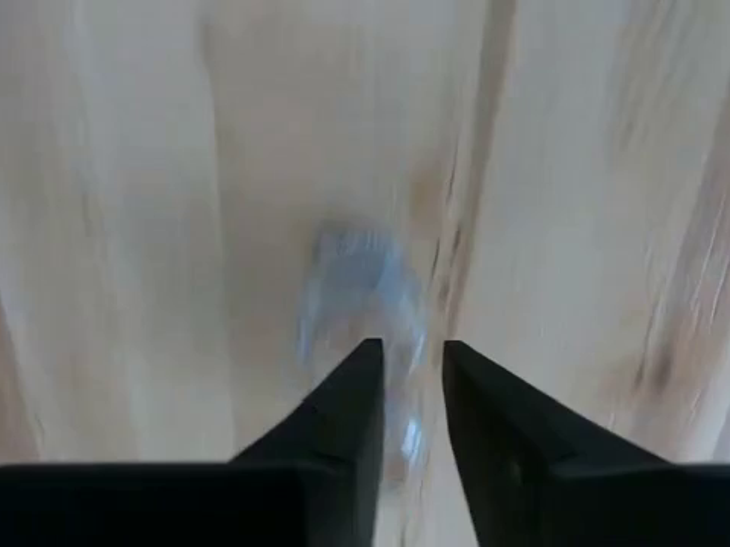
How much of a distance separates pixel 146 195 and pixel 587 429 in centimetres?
16.5

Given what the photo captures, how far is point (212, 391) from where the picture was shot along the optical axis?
20.9cm

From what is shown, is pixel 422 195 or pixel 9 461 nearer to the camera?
pixel 422 195

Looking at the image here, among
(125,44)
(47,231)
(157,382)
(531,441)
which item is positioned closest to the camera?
(531,441)

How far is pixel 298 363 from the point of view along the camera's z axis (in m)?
0.20

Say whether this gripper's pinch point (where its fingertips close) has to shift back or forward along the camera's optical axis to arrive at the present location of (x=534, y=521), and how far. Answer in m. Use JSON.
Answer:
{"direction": "back", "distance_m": 0.049}

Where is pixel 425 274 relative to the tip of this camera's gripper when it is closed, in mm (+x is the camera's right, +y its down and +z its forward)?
(12, -19, 83)

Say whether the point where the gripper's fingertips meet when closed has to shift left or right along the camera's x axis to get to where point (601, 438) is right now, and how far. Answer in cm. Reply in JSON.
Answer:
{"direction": "right", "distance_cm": 1.9}

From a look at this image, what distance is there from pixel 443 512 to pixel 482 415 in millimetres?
184

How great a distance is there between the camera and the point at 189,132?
17.2 cm

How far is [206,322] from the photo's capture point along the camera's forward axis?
19.8 centimetres

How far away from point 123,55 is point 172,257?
71mm

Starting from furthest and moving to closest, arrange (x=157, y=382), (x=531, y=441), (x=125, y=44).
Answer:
1. (x=157, y=382)
2. (x=125, y=44)
3. (x=531, y=441)

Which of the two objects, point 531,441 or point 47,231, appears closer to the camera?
point 531,441

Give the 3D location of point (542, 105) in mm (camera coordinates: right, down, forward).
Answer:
(62, -58, 171)

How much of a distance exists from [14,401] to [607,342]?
0.25m

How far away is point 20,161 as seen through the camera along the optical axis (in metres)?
0.17

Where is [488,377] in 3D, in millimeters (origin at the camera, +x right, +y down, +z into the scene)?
(21, 18, 84)

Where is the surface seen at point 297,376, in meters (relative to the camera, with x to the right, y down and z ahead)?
(-0.028, 0.043, 0.207)

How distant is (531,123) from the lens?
0.17 meters

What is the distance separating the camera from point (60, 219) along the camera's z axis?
0.18 meters

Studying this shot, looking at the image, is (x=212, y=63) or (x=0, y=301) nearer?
(x=212, y=63)

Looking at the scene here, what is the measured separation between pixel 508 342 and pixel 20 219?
194 mm

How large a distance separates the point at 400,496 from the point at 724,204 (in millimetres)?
183

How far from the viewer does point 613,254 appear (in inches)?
7.50

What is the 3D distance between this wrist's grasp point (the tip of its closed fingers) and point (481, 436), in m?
0.03

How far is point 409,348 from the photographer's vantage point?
0.20m
